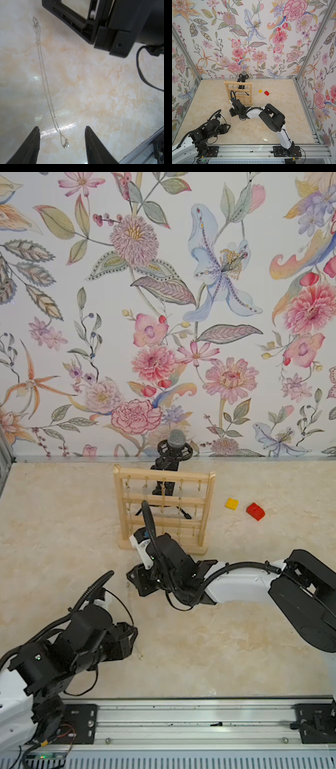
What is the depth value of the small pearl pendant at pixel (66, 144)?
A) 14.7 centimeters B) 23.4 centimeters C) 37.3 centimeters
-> A)
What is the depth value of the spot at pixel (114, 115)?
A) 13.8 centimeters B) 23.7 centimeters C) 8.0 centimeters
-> B)
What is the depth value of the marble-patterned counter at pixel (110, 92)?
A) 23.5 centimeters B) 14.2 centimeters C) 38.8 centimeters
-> A)
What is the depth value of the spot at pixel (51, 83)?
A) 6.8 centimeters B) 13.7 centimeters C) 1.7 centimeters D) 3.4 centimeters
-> B)
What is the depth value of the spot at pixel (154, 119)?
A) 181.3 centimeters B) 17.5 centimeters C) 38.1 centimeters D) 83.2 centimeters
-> C)
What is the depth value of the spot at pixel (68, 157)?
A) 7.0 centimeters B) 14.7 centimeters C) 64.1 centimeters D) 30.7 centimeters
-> B)
